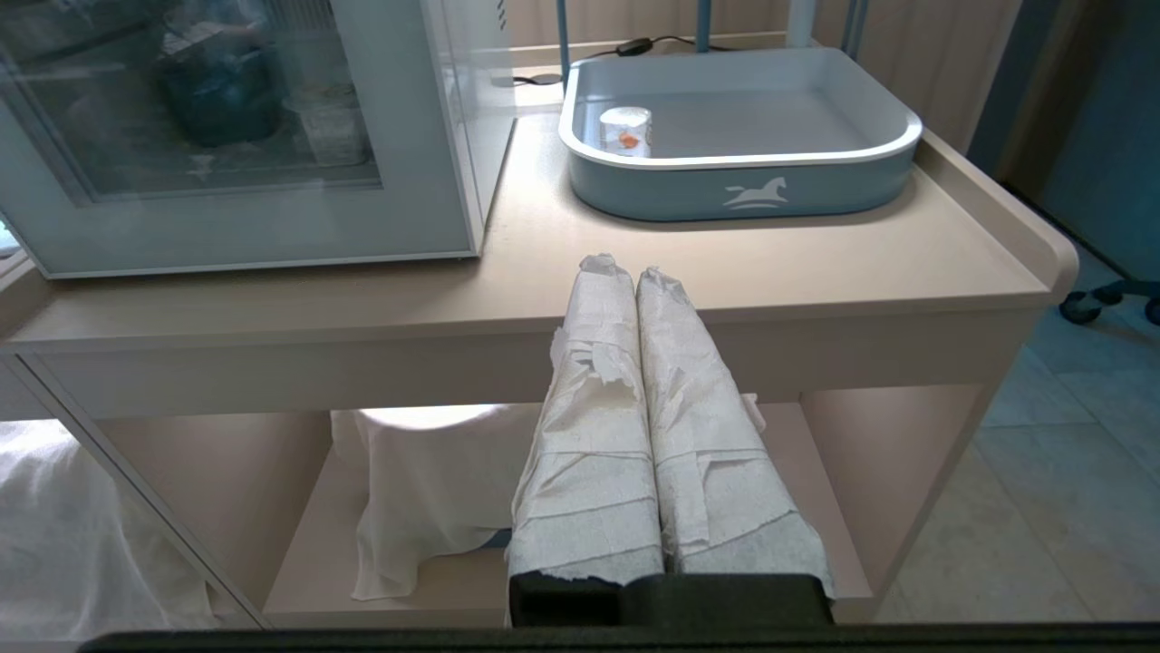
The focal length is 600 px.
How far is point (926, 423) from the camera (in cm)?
61.9
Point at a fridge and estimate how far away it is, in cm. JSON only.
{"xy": [239, 132], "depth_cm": 43.5}
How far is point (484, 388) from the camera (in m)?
0.51
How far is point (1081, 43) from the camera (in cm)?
192.4
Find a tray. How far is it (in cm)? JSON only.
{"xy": [783, 134], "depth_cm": 67.9}
